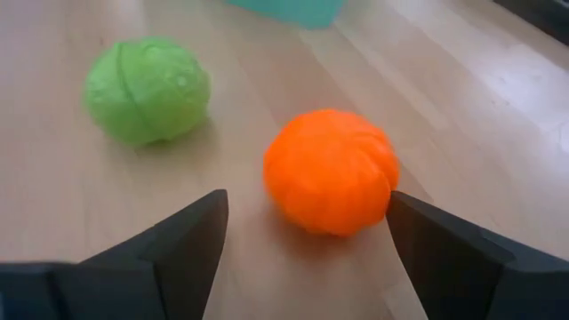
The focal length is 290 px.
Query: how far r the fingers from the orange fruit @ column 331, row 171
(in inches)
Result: The fingertips are 0.7 in from the orange fruit @ column 331, row 171.
